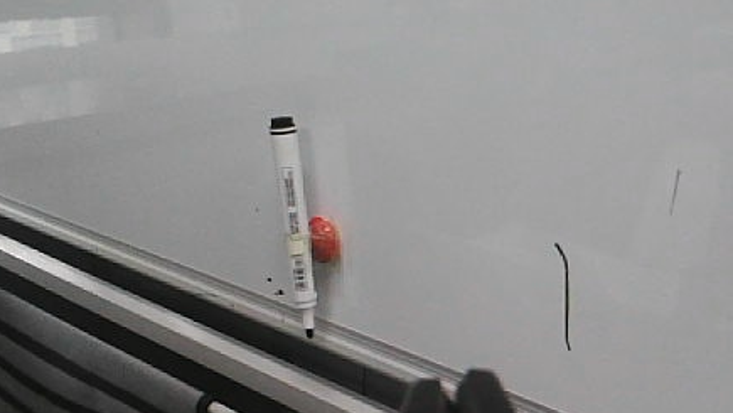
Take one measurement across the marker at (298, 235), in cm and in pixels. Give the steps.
True size ≈ 13.6 cm
Opposite edges: (281, 116), (313, 336)
Size in pixels = sqrt((313 - 281)^2 + (336 - 116)^2) = 222 px
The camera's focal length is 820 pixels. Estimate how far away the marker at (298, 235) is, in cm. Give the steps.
Distance = focal length * true size / size in pixels = 820 * 13.6 / 222 = 50.2 cm
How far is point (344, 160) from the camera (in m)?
0.476
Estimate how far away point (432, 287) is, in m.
0.459
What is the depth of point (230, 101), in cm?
52.4
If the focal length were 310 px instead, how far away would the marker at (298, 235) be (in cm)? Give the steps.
Distance = focal length * true size / size in pixels = 310 * 13.6 / 222 = 19.0 cm
